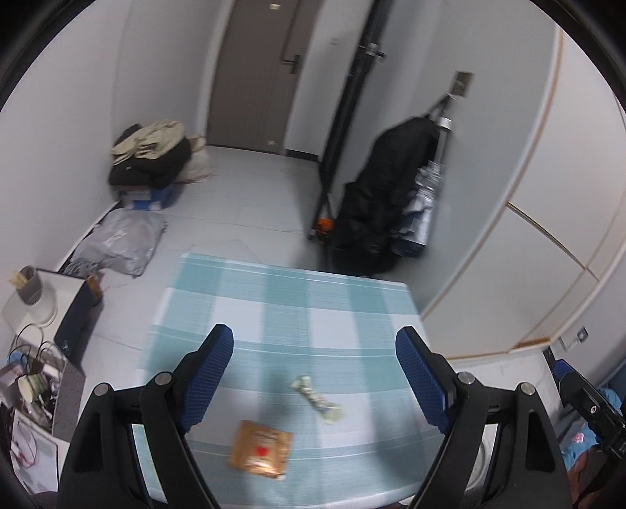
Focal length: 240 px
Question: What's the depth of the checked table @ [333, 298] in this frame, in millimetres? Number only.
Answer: 395

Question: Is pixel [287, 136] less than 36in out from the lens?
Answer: no

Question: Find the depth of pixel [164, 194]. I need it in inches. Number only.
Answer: 43.8

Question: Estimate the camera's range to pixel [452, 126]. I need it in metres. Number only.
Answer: 0.408

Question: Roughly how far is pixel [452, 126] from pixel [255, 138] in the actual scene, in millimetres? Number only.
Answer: 2135

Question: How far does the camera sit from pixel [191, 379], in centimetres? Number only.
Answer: 6.9

